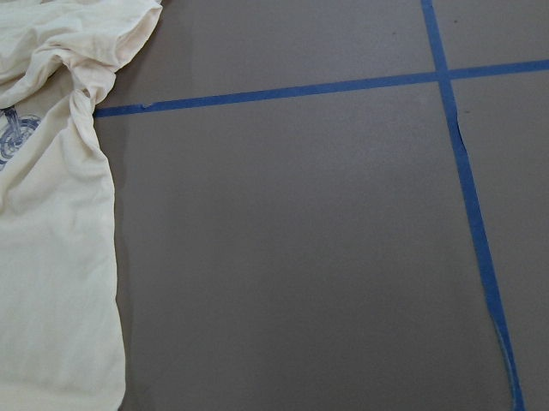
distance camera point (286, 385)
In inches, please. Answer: Point (286, 385) appears at a camera distance of 10.3in.
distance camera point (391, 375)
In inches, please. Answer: Point (391, 375) appears at a camera distance of 10.1in.
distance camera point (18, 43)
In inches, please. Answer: Point (18, 43) appears at a camera distance of 14.8in.
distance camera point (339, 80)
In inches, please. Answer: Point (339, 80) appears at a camera distance of 13.6in.
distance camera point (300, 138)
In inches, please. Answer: Point (300, 138) appears at a camera distance of 13.0in.
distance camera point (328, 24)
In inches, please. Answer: Point (328, 24) appears at a camera distance of 14.6in.
